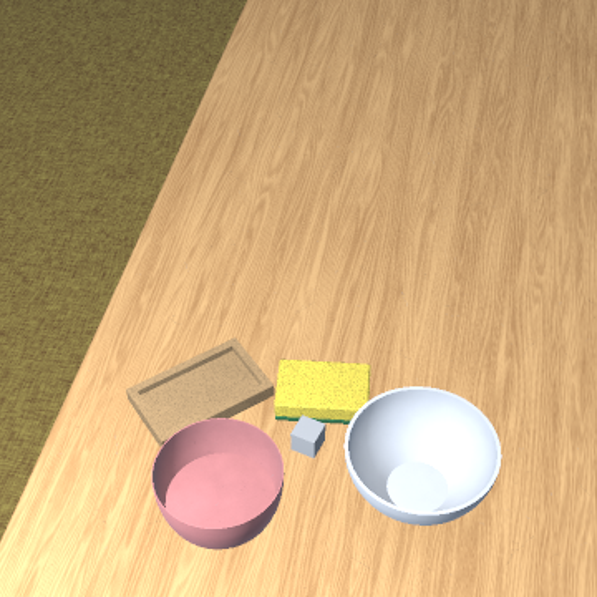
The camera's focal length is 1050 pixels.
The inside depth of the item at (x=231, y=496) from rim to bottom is 0.05 m.
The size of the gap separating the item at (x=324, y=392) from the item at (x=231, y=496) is 0.05 m.
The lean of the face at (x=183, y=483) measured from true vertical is 89 deg.
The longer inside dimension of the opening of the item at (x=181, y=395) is 0.11 m.
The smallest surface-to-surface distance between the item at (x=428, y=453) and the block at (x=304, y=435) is 0.04 m.
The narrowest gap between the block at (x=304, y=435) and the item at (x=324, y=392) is 0.01 m.
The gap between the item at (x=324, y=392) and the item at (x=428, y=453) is 0.03 m.
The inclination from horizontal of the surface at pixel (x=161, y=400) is 0 deg.
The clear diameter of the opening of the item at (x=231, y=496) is 0.12 m.
